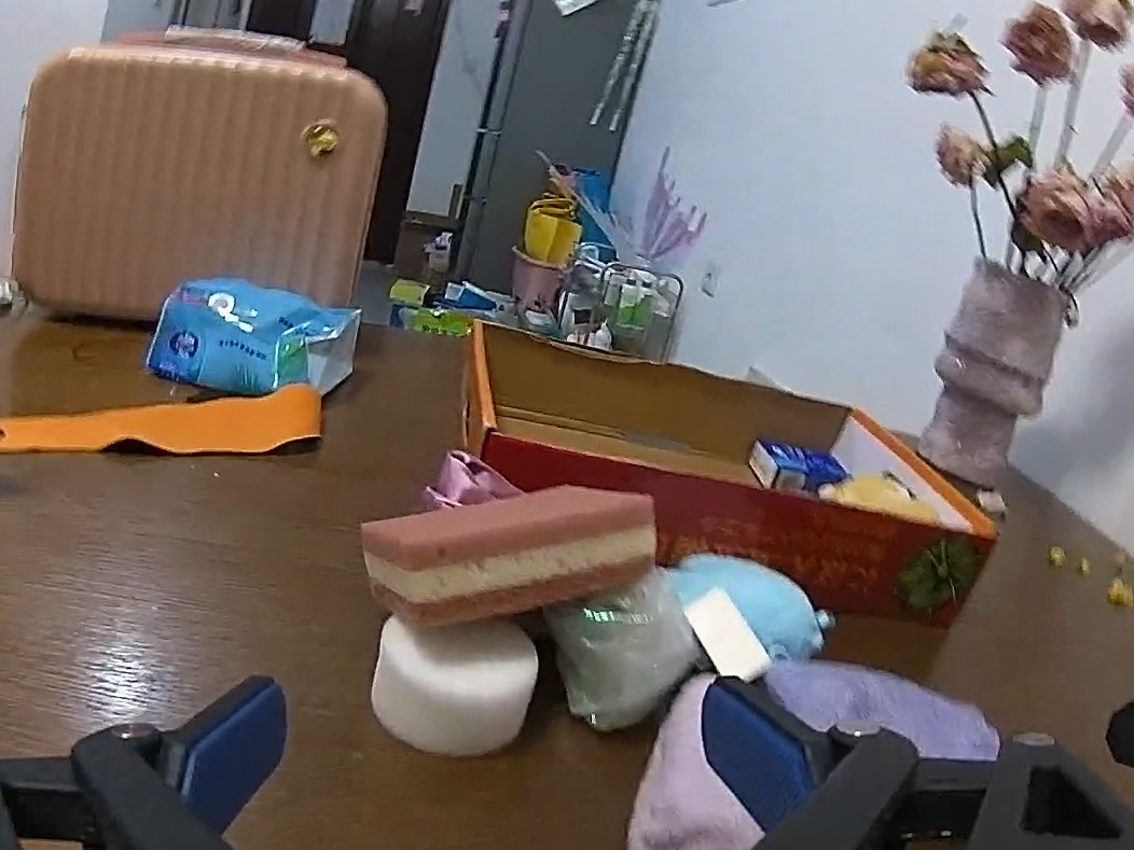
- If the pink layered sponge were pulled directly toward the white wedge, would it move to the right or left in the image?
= right
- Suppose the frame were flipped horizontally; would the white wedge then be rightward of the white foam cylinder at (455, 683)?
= no
